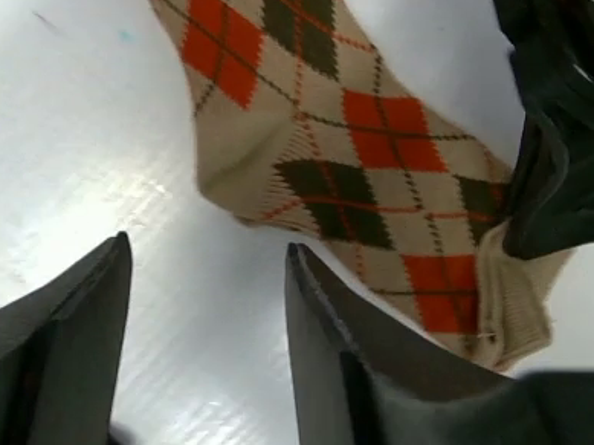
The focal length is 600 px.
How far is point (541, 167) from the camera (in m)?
0.196
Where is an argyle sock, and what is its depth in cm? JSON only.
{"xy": [316, 147], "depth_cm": 25.1}
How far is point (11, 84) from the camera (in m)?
0.259
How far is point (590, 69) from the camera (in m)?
0.140
